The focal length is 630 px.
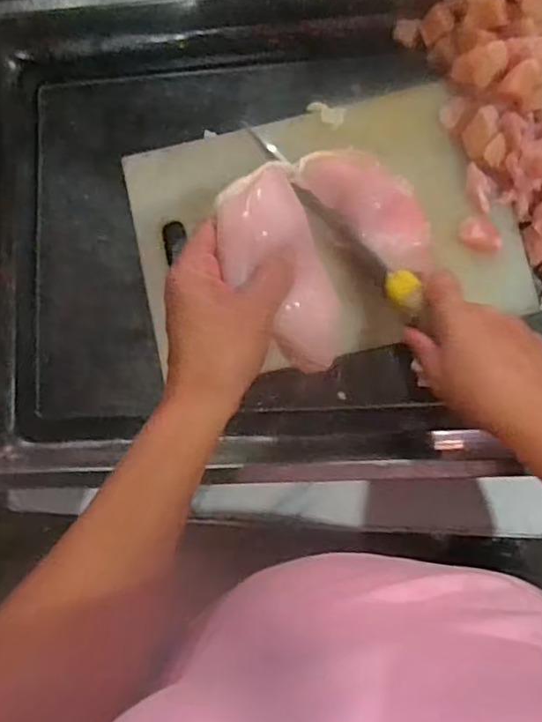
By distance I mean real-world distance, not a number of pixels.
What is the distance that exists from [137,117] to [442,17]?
0.864ft

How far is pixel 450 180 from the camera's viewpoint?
48.7 cm

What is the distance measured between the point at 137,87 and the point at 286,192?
22.0 centimetres

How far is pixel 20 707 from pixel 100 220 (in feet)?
1.24

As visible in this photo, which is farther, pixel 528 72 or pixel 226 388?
pixel 528 72

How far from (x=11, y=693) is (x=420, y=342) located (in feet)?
0.99

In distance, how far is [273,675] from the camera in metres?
0.23

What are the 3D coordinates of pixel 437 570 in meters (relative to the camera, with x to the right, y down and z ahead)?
(0.092, 0.116, 0.352)

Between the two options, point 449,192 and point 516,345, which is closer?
point 516,345

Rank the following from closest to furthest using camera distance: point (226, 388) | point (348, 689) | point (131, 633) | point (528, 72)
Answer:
point (348, 689) < point (131, 633) < point (226, 388) < point (528, 72)

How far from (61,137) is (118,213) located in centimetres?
7.8

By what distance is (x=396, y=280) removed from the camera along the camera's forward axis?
441mm

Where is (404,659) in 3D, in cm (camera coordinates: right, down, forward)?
(5.1, 11.4, 24.5)

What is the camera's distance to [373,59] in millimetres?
515

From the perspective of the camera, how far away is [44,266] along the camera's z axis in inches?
21.48

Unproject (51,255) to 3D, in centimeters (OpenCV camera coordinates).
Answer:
(-18.9, -9.1, 54.7)

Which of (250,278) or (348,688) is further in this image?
(250,278)

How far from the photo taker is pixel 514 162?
1.506 ft

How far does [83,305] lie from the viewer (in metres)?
0.55

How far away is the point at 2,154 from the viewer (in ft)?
1.73

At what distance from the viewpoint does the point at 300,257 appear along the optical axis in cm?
39.2

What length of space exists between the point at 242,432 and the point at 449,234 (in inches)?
8.87

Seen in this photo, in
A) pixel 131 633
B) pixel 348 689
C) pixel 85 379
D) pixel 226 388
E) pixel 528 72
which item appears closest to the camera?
pixel 348 689
